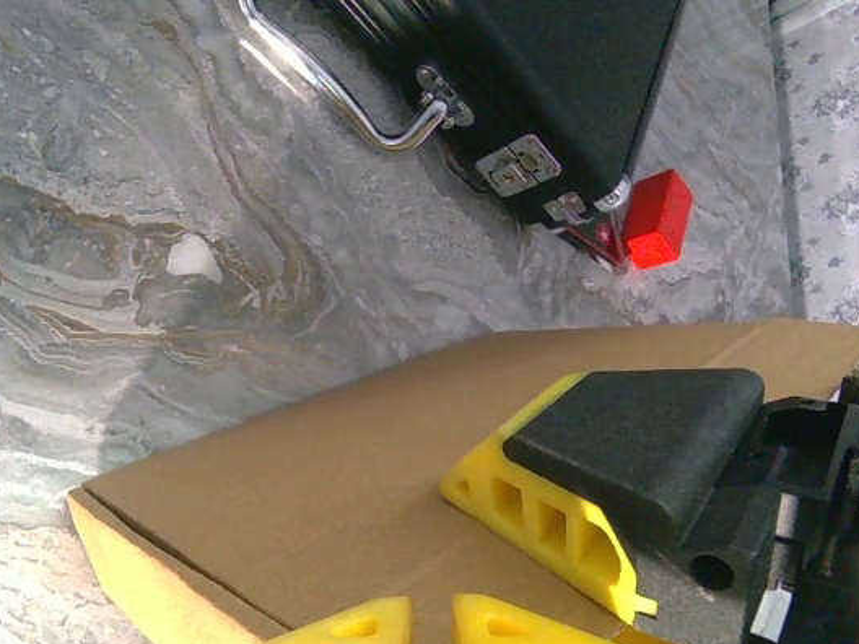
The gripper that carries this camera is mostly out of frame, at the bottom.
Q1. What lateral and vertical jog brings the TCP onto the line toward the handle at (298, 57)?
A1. 57mm to the left; 84mm up

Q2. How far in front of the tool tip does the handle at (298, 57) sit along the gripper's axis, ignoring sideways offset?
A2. 241mm

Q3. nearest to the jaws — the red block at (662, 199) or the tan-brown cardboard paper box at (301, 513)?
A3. the tan-brown cardboard paper box

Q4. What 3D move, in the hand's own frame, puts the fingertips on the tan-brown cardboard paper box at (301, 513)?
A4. 32mm to the left; 27mm down; 64mm forward

